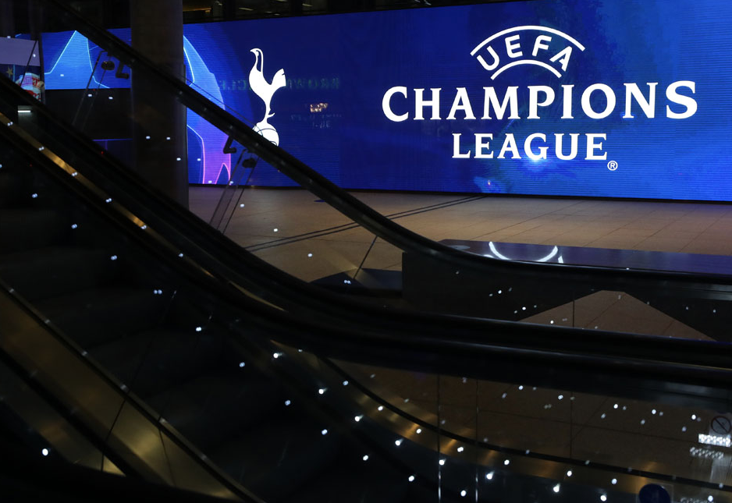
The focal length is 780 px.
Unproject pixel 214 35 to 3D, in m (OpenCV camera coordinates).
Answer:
(-2.96, -4.23, 15.27)

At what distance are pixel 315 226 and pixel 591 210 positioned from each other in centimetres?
725

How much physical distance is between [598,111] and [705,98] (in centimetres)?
156

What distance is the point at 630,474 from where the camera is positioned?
213cm

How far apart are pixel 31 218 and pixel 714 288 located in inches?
149

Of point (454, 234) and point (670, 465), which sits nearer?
point (670, 465)

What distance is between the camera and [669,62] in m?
12.0

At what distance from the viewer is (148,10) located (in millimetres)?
7140

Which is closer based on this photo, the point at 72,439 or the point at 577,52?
the point at 72,439

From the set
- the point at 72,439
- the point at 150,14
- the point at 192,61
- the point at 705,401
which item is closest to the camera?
the point at 705,401

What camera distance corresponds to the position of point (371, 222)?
545 centimetres

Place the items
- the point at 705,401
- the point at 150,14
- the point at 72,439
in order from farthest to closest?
the point at 150,14
the point at 72,439
the point at 705,401

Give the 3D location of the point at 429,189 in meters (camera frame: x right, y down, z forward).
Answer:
(1.14, -1.12, 14.02)

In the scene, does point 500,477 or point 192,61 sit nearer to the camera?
point 500,477

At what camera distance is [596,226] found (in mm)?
9804

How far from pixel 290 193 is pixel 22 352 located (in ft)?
9.47

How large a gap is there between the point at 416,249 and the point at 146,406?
2966 mm

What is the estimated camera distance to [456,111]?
1349cm

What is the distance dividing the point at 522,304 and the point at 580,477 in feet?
9.49

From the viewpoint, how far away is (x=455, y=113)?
1349 cm

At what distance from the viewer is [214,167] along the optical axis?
622 centimetres

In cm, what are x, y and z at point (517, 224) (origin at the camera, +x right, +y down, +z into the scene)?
(192, -34, 997)

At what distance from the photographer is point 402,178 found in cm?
1418
